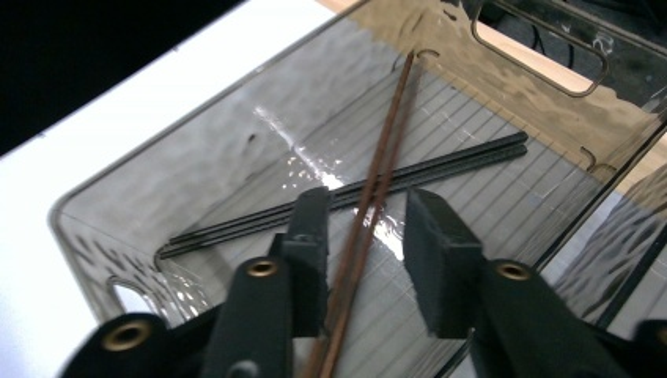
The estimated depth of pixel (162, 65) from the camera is 29.3 cm.
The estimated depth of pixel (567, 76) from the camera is 20.4 cm.
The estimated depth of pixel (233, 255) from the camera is 21.0 cm.
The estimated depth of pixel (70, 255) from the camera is 13.6 cm.
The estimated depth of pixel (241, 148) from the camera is 20.7 cm.
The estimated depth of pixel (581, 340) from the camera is 5.0 cm.
